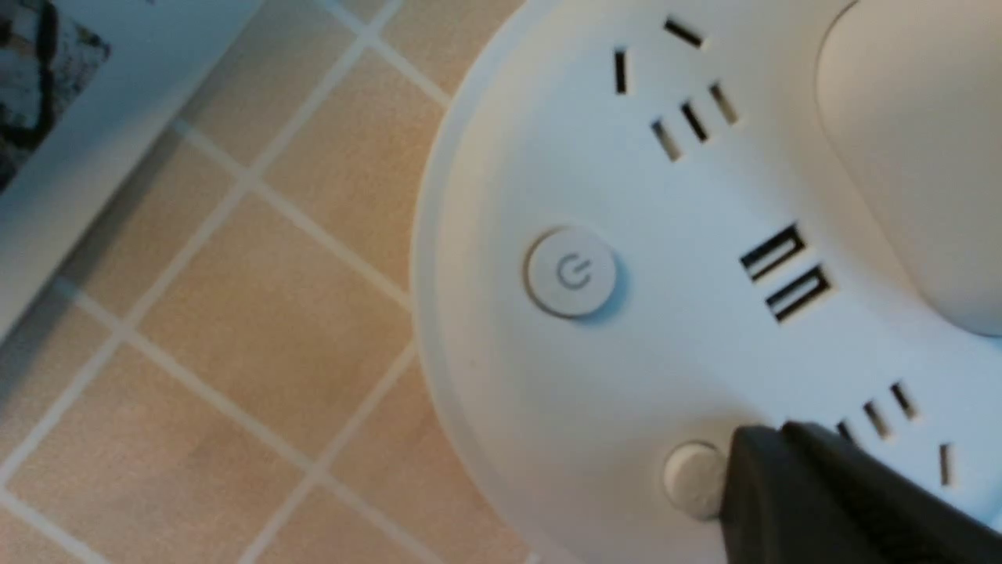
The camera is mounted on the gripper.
Measured point to point, the small plain button at (693,479) and the power-symbol button at (571,272) are 0.039 metres apart.
Measured across, the power-symbol button at (571,272) comes to 0.015 metres.
